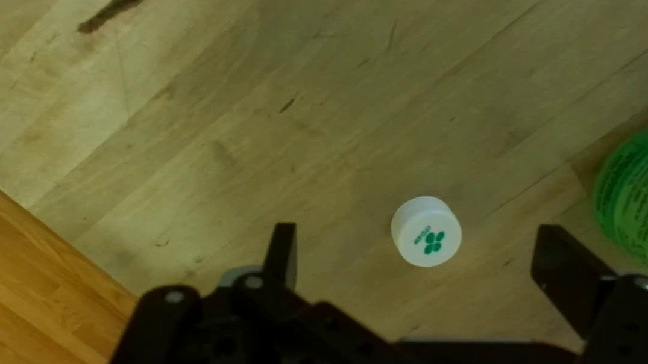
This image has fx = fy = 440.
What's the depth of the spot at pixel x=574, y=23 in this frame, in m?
~0.180 m
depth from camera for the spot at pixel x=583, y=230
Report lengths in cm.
~21.7 cm
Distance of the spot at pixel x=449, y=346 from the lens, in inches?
~3.7 in
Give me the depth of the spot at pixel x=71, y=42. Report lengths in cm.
~17.4 cm
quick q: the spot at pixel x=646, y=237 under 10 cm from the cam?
nope
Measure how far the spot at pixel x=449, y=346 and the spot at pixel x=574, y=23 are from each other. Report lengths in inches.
~6.0 in
